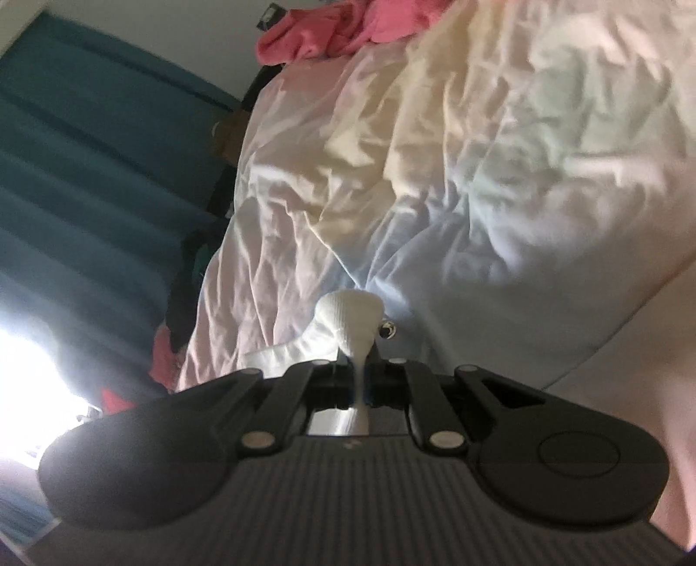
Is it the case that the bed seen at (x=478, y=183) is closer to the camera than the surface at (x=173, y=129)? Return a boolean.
True
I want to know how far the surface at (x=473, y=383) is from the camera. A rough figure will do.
About 0.08 meters
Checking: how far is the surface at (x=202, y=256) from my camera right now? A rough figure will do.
About 1.17 meters
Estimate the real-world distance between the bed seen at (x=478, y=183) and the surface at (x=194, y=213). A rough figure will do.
About 1.55 meters
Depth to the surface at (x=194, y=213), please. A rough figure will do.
About 1.46 meters
